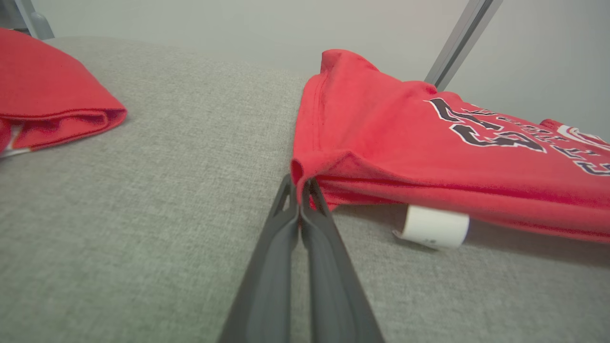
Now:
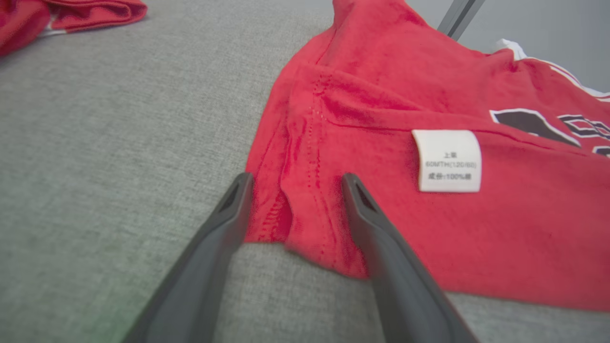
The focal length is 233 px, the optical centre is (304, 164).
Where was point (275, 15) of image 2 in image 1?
[270, 100]
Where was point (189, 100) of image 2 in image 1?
[171, 252]
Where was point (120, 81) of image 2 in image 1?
[87, 229]
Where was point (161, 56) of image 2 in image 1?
[139, 181]
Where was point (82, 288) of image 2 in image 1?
out of view
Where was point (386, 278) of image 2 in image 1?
on the gripper
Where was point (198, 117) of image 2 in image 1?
[181, 281]
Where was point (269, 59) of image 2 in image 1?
[265, 169]
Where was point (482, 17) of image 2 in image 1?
[470, 64]
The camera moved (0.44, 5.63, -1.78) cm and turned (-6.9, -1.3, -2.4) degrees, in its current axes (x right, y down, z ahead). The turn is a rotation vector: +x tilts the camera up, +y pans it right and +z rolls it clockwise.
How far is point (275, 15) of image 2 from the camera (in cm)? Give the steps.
Same point in image 1: (270, 100)
Lens distortion: small
Without the rotation = (270, 100) rotated by (6.9, 1.3, 2.4) degrees = (277, 68)
Disparity in y = 68 − 15 = 53 px
Pixels from centre = 68 − 164 = -96 px
Depth = (focal length × move down − pixels from centre × move ahead) / disparity = (233 × 5.63 − (-96) × (-1.78)) / 53 = (1311.79 − 170.88) / 53 = 1140.91 / 53 = 21.5 cm
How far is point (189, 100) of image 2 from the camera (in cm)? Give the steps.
Same point in image 1: (171, 252)
Lens distortion: small
Without the rotation = (171, 252) rotated by (6.9, 1.3, 2.4) degrees = (180, 215)
Disparity in y = 215 − 100 = 115 px
Pixels from centre = 215 − 164 = 51 px
Depth = (focal length × move down − pixels from centre × move ahead) / disparity = (233 × 5.63 − 51 × (-1.78)) / 115 = (1311.79 − (-90.78)) / 115 = 1402.57 / 115 = 12.2 cm
